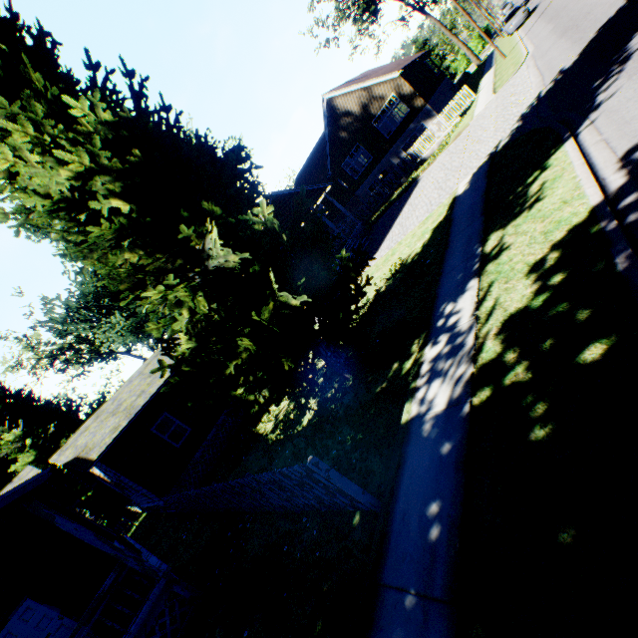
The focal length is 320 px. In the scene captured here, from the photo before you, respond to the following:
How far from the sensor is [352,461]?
6.00 meters

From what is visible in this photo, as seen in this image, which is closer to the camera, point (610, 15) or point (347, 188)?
point (610, 15)

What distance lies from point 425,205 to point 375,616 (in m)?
14.7

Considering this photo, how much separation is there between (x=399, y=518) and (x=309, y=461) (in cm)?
133

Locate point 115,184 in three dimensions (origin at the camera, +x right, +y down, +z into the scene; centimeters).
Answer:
(-388, -255, 607)

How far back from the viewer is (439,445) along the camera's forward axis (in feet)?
14.1

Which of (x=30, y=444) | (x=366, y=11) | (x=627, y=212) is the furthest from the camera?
(x=366, y=11)

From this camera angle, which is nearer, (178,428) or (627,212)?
(627,212)

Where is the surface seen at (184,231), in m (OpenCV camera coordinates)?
(-2.57, -1.67, 6.12)

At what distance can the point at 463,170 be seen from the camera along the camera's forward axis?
1307 centimetres

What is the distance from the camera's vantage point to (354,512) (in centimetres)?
497

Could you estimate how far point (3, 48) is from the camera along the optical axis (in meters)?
6.24

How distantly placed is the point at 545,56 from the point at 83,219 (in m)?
19.1

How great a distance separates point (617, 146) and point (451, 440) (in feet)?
19.4

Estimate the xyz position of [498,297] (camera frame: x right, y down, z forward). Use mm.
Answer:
(3003, -358, 5324)

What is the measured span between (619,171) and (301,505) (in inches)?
306

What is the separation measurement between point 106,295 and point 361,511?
6.64 m

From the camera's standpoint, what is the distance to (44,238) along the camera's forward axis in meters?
29.2

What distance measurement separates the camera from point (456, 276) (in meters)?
7.16

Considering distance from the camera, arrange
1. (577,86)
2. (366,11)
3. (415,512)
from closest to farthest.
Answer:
(415,512)
(577,86)
(366,11)

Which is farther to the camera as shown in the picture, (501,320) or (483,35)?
(483,35)

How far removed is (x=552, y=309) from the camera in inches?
165

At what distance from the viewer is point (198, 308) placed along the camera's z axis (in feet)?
19.4
